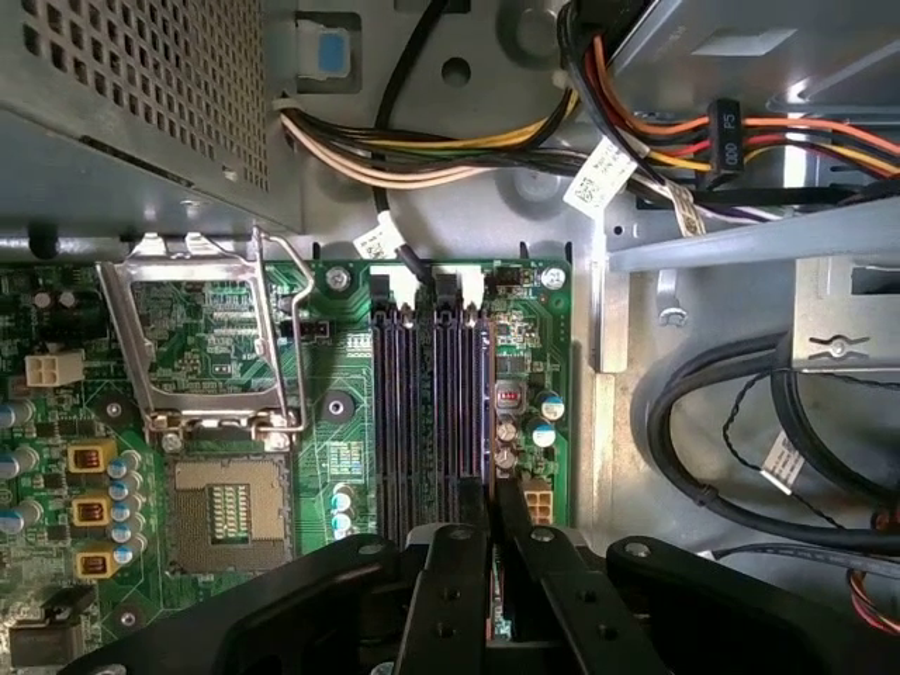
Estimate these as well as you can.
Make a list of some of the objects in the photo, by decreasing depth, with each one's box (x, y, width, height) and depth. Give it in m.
1. black coiled cable: [647, 336, 253, 219], 0.200 m
2. multicolored wire bundle: [847, 513, 53, 124], 0.195 m
3. green motherboard: [0, 260, 572, 412], 0.190 m
4. multicolored wire bundle: [276, 0, 624, 201], 0.177 m
5. perforated metal power supply: [0, 0, 298, 229], 0.087 m

